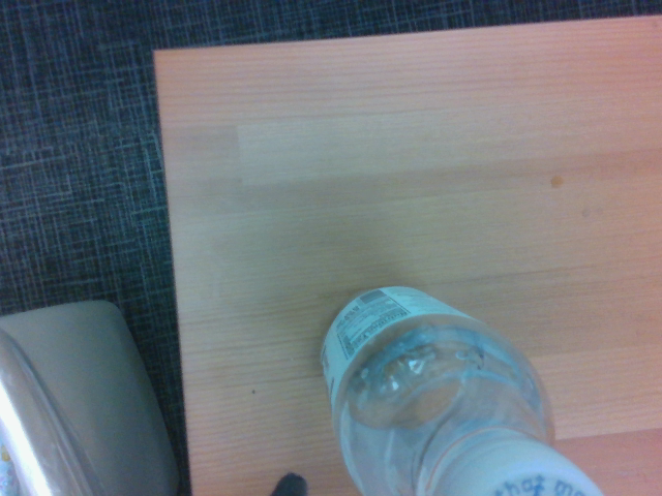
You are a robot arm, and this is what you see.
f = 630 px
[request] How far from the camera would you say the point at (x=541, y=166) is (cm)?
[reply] 32.6 cm, roughly.
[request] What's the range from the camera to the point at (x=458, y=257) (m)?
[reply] 0.324 m from the camera.
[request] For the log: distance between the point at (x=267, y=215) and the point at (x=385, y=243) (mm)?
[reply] ~62 mm
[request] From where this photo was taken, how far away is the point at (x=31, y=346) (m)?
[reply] 0.479 m from the camera.
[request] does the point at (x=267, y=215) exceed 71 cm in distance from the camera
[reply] No
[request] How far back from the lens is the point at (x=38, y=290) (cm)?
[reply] Approximately 77.6 cm.
